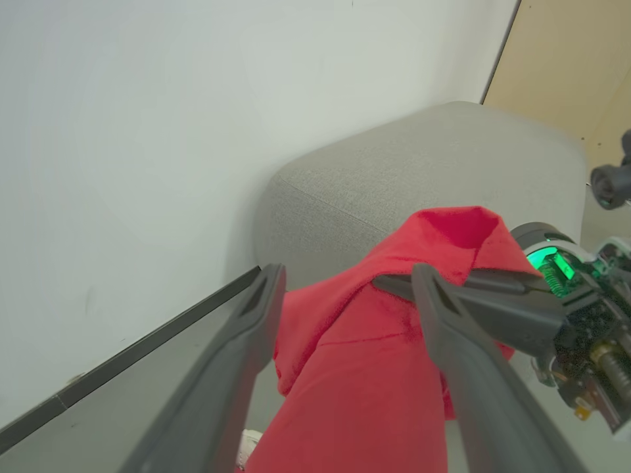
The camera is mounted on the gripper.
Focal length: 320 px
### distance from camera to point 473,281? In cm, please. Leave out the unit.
14.8

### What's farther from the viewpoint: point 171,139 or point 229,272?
point 229,272

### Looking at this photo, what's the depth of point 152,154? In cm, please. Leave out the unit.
46.4

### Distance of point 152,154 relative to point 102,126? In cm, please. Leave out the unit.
7.2

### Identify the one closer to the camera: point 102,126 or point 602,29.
point 102,126

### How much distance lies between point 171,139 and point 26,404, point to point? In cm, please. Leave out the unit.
44.5

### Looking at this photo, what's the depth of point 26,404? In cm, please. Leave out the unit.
50.4

